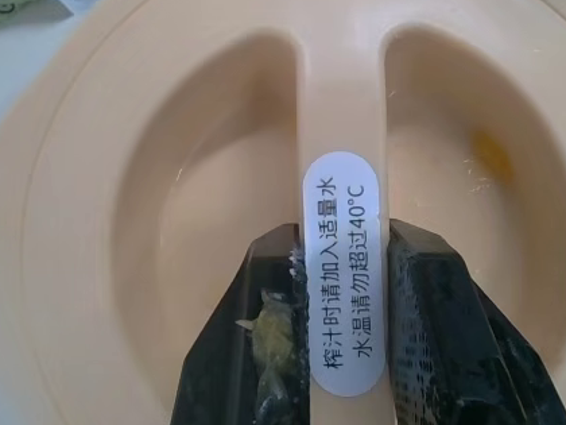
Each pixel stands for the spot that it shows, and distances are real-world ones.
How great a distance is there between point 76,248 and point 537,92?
0.099 m

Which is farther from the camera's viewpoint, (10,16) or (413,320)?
(10,16)

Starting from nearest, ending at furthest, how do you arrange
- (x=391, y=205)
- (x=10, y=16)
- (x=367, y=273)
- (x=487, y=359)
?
1. (x=487, y=359)
2. (x=367, y=273)
3. (x=391, y=205)
4. (x=10, y=16)

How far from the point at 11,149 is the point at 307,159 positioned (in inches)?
2.45

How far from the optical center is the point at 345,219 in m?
0.093

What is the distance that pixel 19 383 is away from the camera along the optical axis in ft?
0.334

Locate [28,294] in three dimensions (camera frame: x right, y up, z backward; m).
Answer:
(-0.049, -0.016, -0.104)

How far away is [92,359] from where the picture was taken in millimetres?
103

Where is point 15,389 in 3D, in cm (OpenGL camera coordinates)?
(-5.1, -3.4, -10.2)

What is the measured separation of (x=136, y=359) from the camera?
106mm

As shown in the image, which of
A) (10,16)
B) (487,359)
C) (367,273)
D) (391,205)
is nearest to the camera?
(487,359)

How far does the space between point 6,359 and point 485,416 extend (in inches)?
3.43

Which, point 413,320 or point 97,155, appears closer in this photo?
point 413,320

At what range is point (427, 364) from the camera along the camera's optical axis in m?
0.068

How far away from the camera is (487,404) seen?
0.061 meters

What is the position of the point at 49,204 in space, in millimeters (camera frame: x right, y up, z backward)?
(-47, 2, -106)

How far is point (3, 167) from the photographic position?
109mm

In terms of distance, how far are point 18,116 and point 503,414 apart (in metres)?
0.105

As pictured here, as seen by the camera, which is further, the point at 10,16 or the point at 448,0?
the point at 10,16

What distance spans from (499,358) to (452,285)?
0.48 inches

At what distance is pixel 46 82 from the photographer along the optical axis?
0.365 feet

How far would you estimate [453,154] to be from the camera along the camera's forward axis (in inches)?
4.82

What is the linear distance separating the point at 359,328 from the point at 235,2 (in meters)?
0.071
